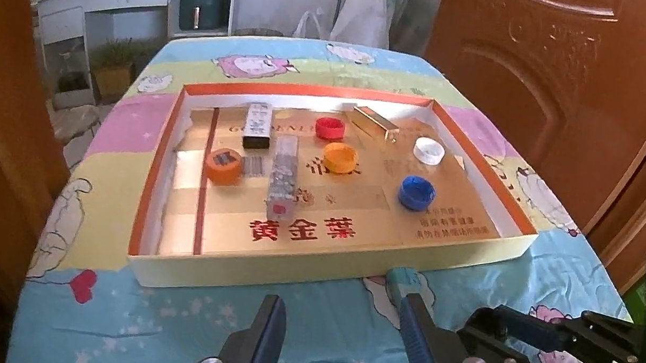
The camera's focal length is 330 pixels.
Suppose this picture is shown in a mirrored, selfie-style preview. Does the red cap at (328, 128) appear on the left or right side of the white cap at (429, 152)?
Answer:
right
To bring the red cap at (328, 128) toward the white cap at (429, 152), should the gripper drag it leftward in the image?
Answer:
no
